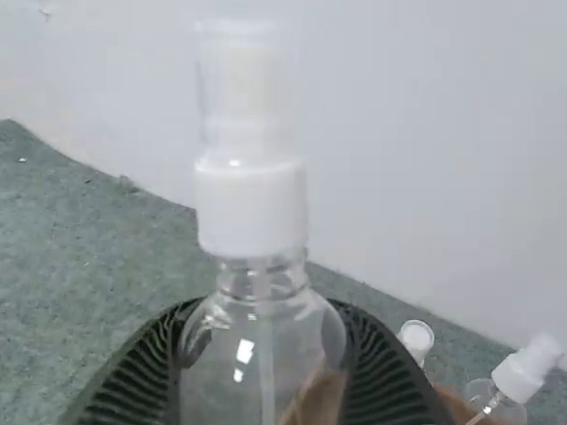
**Question:** How far from the camera would you say the surface at (21,304) is? Tell me briefly.
**Answer:** 428 mm or so.

**Question:** Which is farther away in this picture, the surface at (98,36) or the surface at (384,71)? Tell me briefly.
**Answer:** The surface at (98,36) is more distant.

**Question:** depth check: the surface at (406,357) vs the surface at (58,142), which is farther
Tell me briefly.
**Answer:** The surface at (58,142), I'd say.

**Question:** Give an estimate of the distance between the surface at (21,304) and the surface at (58,142). Tell me briefly.
**Answer:** Somewhere around 351 mm.

**Question:** I'm wondering how far the surface at (418,197) is from the surface at (419,174). Tell me briefly.
**Answer:** Looks like 29 mm.

**Question:** Quick one: depth of the surface at (418,197)? Tell me briefly.
**Answer:** It's roughly 504 mm from the lens.

**Question:** Need depth of the surface at (419,174) from the camera. Tell me briefly.
**Answer:** Roughly 492 mm from the viewpoint.

